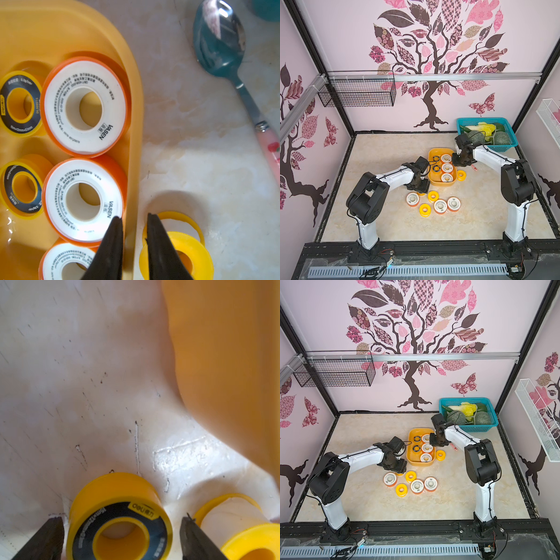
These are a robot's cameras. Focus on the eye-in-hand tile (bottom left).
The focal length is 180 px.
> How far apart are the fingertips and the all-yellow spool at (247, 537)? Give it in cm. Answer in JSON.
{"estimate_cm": 6.4}
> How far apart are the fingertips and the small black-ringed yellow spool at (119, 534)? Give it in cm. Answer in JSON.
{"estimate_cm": 0.4}
